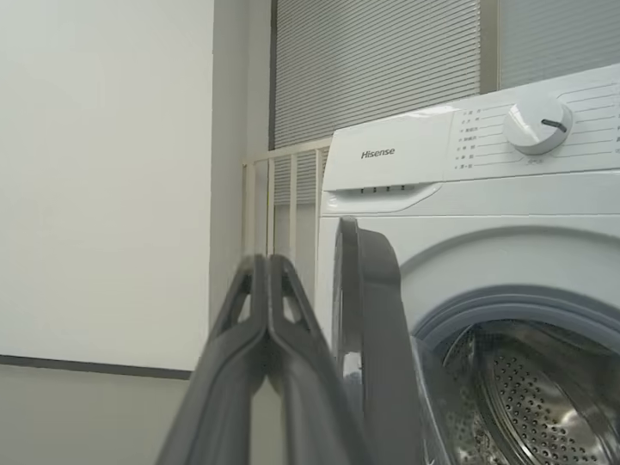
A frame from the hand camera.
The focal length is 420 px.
Prompt: What width must the gripper clear to close on the white dial at (538, 122)?
Response: To fit around the white dial at (538, 122), the fingers should spread 5.0cm.

Prompt: How far back from the lens is the white dial at (538, 122)?
Response: The distance between the lens and the white dial at (538, 122) is 35.7cm.

